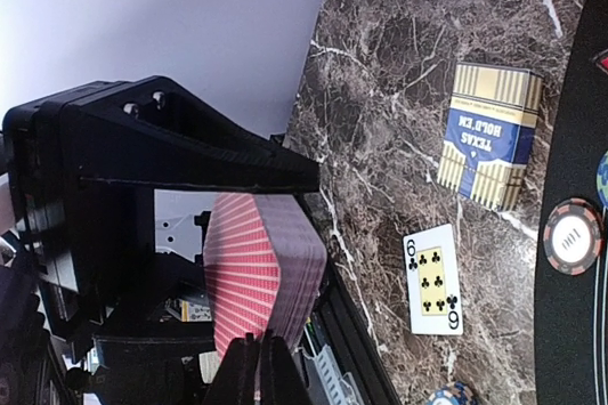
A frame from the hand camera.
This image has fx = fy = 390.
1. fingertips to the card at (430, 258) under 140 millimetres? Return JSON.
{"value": false}
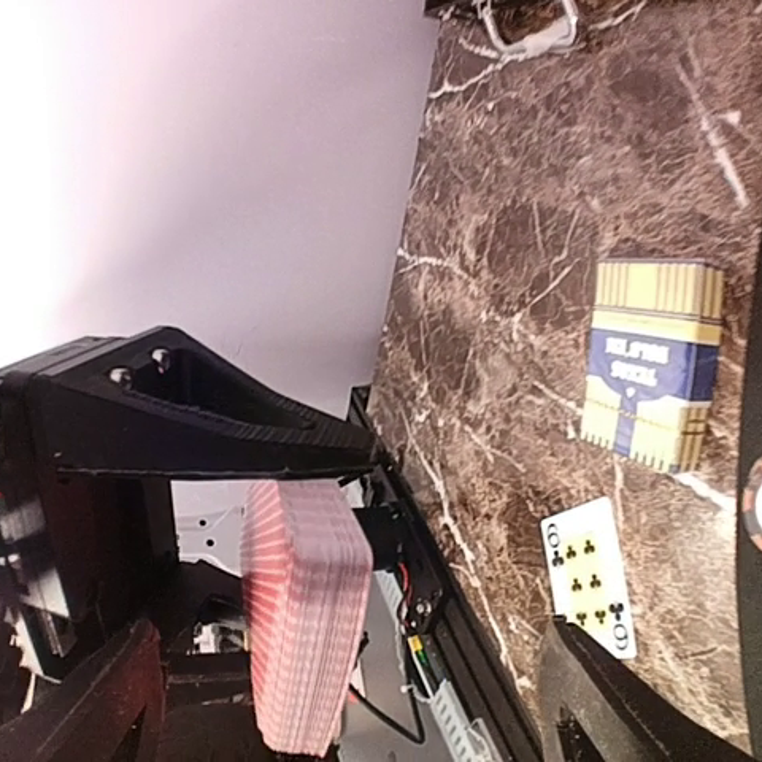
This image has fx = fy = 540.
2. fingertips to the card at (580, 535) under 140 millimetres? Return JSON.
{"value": false}
